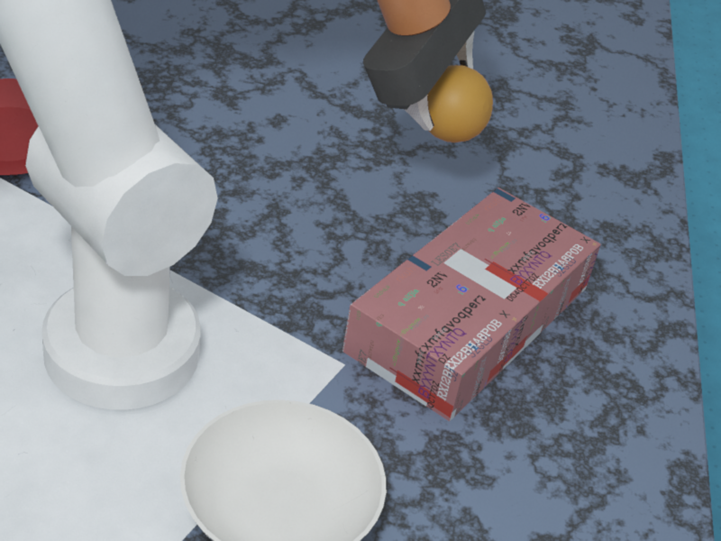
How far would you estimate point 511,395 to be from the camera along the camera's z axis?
0.98 m

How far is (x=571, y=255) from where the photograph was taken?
1.04 metres

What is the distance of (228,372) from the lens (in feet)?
3.15

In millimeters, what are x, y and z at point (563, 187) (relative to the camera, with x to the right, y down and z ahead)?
(204, -84, 1208)

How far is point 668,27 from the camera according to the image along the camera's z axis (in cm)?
148.5

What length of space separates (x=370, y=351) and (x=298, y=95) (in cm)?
39.6

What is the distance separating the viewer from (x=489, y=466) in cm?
92.4

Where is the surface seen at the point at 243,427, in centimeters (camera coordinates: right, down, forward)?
(-8.7, 11.7, 89.4)

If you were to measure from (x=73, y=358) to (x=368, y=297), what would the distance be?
0.23 metres

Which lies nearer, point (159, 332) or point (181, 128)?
point (159, 332)

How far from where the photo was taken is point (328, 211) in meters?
1.13

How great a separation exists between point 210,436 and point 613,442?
12.70 inches

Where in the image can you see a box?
(470,301)

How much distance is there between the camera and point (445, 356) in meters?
0.93

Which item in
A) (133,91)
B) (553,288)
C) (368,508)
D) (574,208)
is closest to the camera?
(133,91)

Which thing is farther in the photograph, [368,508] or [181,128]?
[181,128]

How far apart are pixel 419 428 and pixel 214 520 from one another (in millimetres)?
188

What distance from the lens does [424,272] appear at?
999mm
